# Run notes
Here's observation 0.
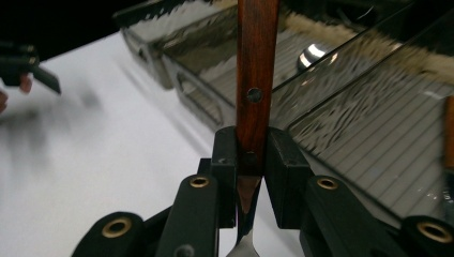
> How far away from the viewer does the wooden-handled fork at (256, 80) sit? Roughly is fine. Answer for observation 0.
81 mm
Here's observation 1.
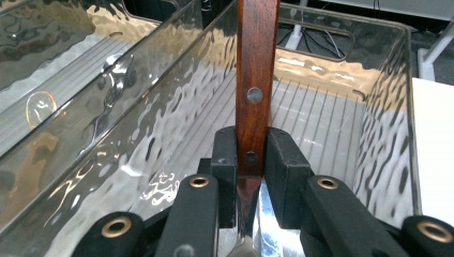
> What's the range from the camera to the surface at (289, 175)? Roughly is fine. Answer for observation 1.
71 mm
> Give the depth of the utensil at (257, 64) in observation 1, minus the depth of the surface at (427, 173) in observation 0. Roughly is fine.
-120 mm
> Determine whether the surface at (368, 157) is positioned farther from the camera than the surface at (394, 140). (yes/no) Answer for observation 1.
yes
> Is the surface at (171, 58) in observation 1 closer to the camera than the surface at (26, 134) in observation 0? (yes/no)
yes
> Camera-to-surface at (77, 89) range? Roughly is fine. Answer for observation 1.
257 mm
